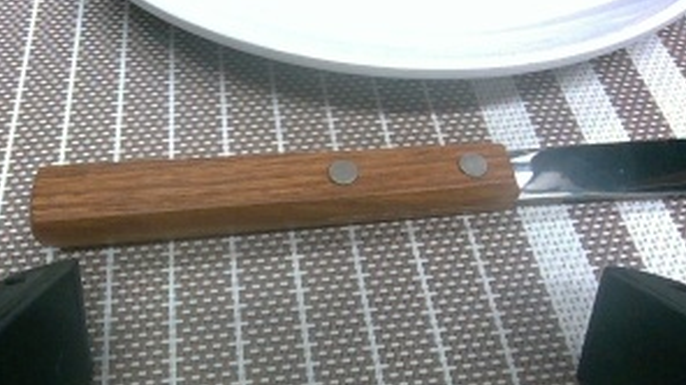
For this image, determine the depth of the white plate near (390, 31). Round it. Approx. 13 cm
Check whether the width of the wooden handle near (135, 200) is under 3 cm. Return a boolean. True
Any idea how far the wooden handle near (135, 200) is from the white plate near (390, 31)? Round it. Approx. 8 cm
How much does the wooden handle near (135, 200) measure along its longest side? Round it. Approx. 10 cm
